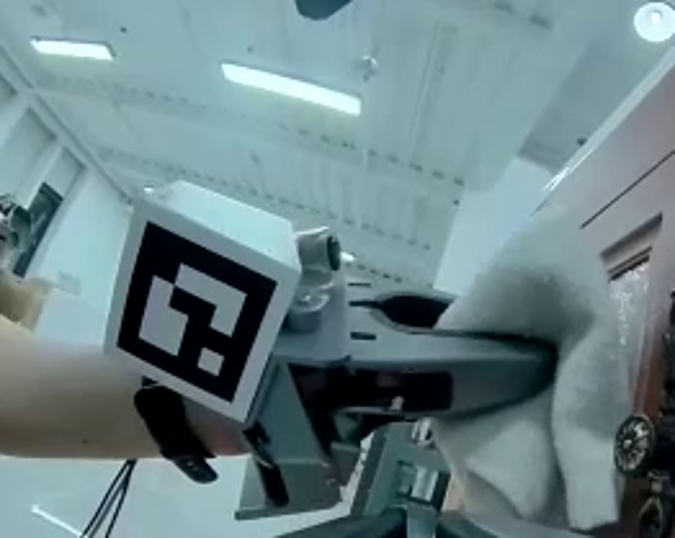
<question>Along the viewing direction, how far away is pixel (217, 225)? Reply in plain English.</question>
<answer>It's roughly 0.143 meters from the lens.</answer>
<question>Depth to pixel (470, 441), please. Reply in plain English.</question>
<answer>It's 0.166 meters away.</answer>
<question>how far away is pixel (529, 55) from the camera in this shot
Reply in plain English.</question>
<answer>Depth: 2.420 meters.</answer>
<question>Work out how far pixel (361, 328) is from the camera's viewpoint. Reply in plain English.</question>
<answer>That's 0.172 meters.</answer>
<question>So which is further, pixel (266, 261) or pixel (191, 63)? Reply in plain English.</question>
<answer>My answer is pixel (191, 63).</answer>
